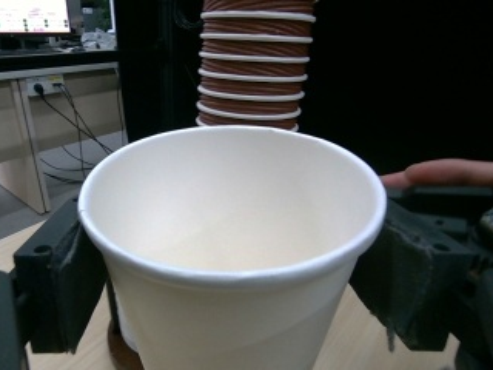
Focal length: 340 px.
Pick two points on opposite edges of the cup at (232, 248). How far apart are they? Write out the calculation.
Actual span ≈ 4.9 cm
Endpoints: (97, 248), (368, 248)
Span in pixels = 368 - 97 = 271 px
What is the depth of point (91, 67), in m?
1.596
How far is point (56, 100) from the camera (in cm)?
156.0
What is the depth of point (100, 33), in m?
1.913
